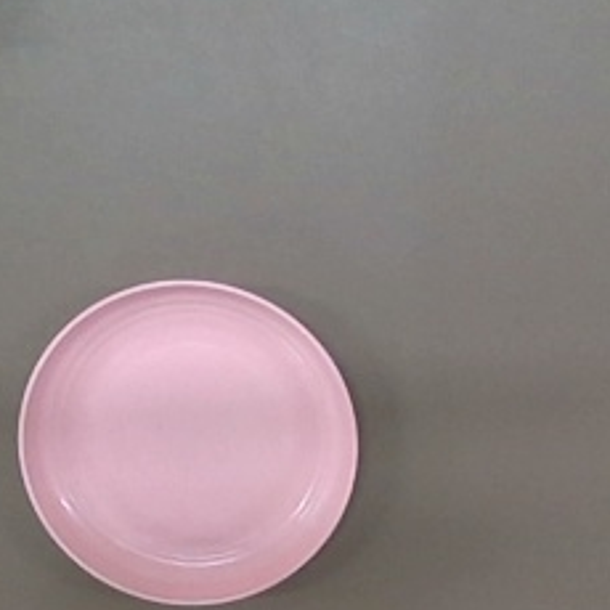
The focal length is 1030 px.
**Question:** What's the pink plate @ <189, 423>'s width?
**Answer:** 19.8cm.

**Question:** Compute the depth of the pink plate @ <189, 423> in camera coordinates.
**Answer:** 62.3cm.

